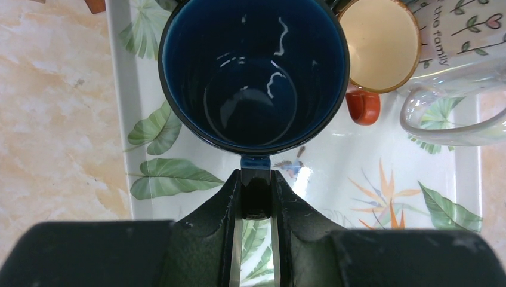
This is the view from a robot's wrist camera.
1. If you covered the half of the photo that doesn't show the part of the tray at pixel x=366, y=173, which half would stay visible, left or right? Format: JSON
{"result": "right"}
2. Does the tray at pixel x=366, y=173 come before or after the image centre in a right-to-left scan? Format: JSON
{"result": "before"}
